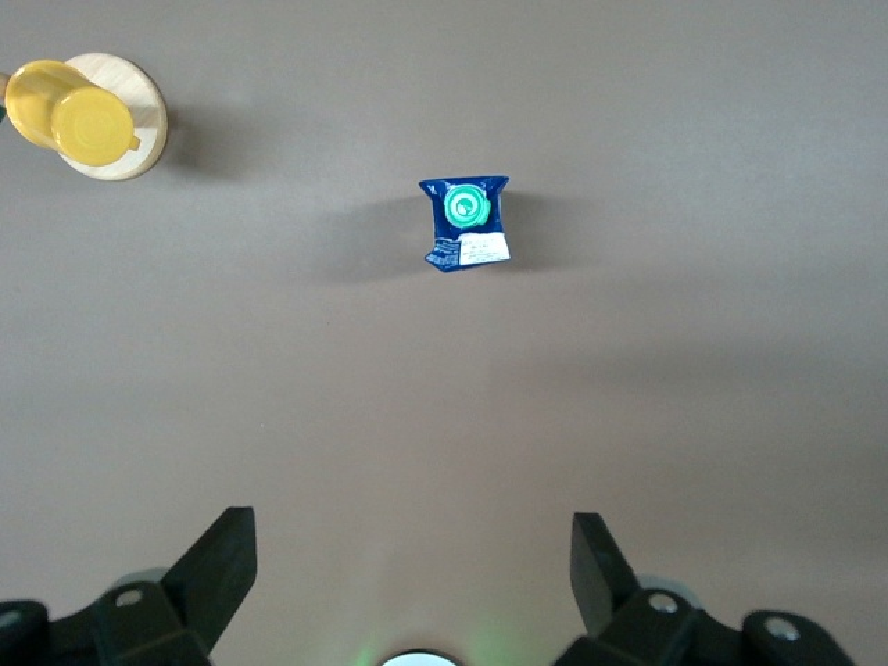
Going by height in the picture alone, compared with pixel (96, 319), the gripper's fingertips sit lower.
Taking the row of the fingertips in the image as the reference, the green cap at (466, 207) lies above it.
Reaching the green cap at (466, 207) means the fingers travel 1.0 inches to the right, 5.6 inches up and 10.7 inches forward.
